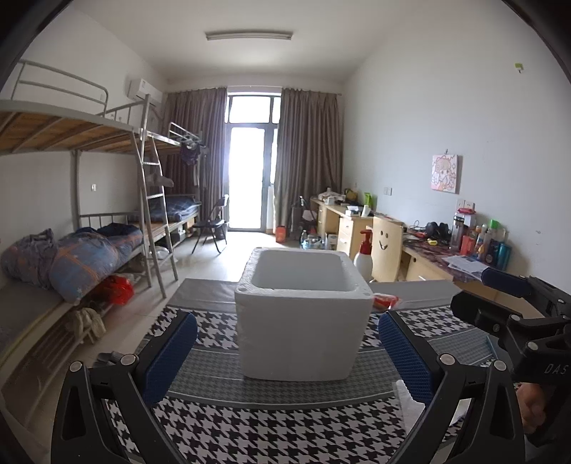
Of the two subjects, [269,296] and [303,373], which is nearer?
[269,296]

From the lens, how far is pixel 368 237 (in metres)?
0.451

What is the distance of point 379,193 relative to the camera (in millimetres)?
2438

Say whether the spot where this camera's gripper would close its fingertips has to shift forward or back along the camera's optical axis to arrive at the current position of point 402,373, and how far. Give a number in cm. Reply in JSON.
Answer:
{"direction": "back", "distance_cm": 5.5}

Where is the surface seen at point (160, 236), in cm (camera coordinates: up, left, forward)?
(12.3, 131.0, 201.5)

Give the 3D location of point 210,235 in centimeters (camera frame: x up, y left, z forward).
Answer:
(22.7, 127.4, 350.5)

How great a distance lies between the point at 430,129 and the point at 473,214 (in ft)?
2.891

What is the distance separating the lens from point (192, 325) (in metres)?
0.098

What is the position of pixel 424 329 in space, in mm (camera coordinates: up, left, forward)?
(-189, -321, 414)

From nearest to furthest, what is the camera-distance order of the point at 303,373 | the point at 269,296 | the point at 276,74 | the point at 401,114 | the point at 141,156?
the point at 269,296 < the point at 303,373 < the point at 141,156 < the point at 401,114 < the point at 276,74

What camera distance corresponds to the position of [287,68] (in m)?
2.893

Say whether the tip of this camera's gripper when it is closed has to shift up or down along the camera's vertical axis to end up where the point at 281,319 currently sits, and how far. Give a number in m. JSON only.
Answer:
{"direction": "down", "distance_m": 0.051}

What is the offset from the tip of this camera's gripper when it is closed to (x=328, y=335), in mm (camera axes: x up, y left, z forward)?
(-77, -54, 135)

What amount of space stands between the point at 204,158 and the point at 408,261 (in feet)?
11.269

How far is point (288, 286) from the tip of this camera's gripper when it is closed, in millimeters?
277

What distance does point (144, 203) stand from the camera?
1.487 metres

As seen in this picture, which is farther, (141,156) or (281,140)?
(281,140)

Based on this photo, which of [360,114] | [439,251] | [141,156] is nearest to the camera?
[439,251]

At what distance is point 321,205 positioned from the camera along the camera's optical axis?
302.7 cm

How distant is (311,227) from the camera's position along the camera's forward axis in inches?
132.13

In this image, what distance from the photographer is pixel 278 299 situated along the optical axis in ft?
0.814

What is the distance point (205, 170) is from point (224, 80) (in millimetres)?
1796

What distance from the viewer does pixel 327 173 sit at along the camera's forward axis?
3.763 meters

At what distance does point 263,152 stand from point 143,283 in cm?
295.8

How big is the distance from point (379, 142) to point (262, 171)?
217.0 centimetres

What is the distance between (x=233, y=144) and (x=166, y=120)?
4.733ft
